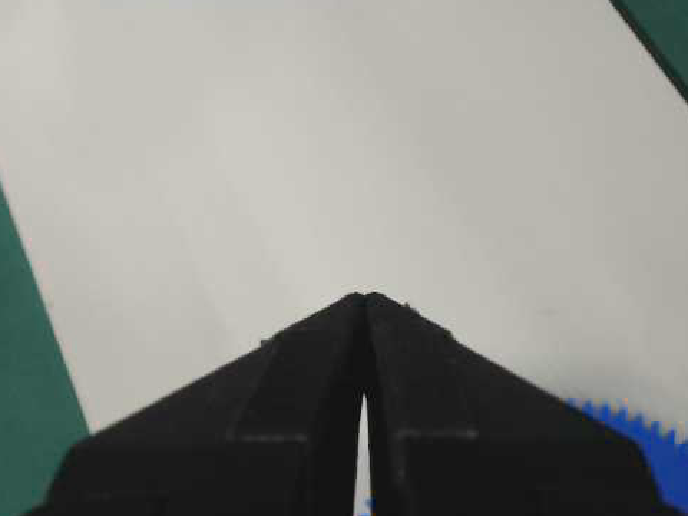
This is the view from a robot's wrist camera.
Input: Camera distance of the surface at (462, 384)?
A) 21.8 centimeters
B) 10.3 centimeters
Output: B)
Input: Which one is closer up, the surface at (138, 83) or the surface at (416, 472)?
A) the surface at (138, 83)
B) the surface at (416, 472)
Output: B)
Input: Check the photo: how much farther is the surface at (532, 284) than the surface at (267, 490)?
A) 64.8 centimeters
B) 45.2 centimeters
C) 22.0 centimeters
D) 31.5 centimeters
Output: C)
